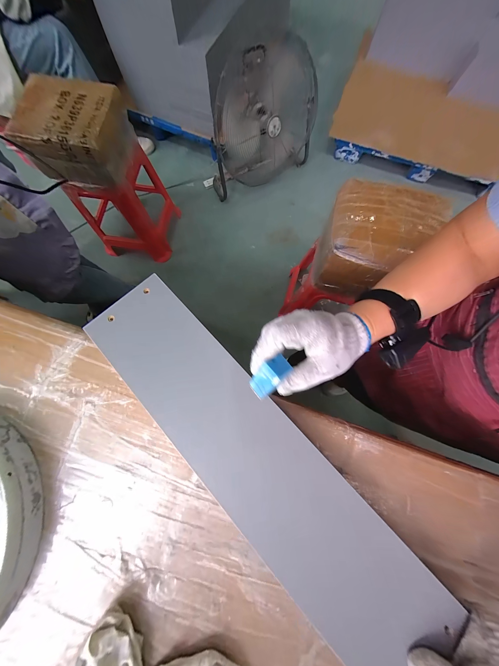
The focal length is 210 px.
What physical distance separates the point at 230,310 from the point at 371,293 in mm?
1017

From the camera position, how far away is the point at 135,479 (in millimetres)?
272

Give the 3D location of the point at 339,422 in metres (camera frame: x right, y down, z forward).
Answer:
(0.128, 0.126, 0.299)

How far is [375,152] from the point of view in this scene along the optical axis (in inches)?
54.14

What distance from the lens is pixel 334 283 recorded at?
2.275ft

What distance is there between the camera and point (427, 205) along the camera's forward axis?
55.9cm

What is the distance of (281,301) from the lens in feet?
4.158

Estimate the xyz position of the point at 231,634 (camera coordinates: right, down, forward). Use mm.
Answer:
(-20, 343, 240)

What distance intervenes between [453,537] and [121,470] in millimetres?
435

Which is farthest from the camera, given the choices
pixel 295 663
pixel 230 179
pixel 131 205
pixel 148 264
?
pixel 230 179

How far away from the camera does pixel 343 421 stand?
300 mm

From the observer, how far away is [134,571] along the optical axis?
251 millimetres

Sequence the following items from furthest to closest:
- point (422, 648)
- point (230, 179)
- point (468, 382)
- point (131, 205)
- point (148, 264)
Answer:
point (230, 179), point (148, 264), point (131, 205), point (468, 382), point (422, 648)

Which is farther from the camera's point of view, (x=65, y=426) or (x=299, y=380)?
(x=65, y=426)

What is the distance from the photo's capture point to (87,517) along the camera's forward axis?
10.24 inches

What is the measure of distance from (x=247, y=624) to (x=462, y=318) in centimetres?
49.6

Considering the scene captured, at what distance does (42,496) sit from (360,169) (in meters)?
2.089

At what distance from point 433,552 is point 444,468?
9.9cm

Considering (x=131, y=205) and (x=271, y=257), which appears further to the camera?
(x=271, y=257)

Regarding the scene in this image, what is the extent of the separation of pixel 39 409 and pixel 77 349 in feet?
0.296

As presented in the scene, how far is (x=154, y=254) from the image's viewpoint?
1.207 m

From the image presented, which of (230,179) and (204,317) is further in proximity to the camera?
(230,179)

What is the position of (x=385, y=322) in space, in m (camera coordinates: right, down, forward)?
(0.168, -0.013, 0.260)
